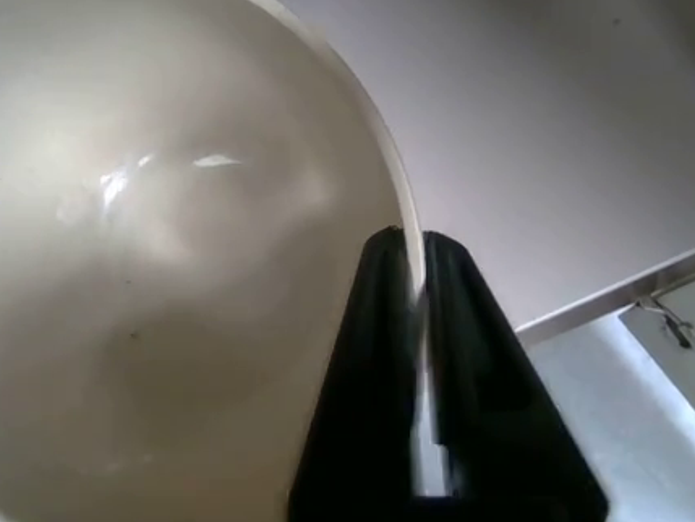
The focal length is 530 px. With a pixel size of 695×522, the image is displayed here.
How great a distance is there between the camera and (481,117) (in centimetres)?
21.0

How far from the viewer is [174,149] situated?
0.594 ft

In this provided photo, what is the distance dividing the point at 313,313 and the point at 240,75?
7.6cm

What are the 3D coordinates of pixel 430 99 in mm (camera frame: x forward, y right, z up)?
(219, 34, 67)

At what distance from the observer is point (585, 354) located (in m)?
0.54

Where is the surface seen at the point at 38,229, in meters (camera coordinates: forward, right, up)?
(0.175, -0.098, 0.010)

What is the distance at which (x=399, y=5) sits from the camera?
9.05 inches

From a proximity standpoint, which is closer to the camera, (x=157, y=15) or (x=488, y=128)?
(x=157, y=15)

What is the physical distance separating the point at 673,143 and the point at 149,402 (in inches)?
7.89

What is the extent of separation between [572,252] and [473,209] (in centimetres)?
4.0

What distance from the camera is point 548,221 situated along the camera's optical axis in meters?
0.20

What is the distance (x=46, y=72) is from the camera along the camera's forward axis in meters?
0.15

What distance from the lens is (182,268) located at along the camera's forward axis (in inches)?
7.35

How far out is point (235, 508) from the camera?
15.4 centimetres

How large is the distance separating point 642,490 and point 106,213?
21.12 inches

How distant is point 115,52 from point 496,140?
0.444 ft

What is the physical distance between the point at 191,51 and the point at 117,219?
0.214ft

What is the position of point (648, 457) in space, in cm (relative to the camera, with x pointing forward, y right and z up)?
(50.0, 29.3, -19.1)

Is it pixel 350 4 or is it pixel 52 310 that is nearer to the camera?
pixel 52 310

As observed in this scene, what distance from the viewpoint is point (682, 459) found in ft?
1.61

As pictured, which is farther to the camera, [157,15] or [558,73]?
[558,73]
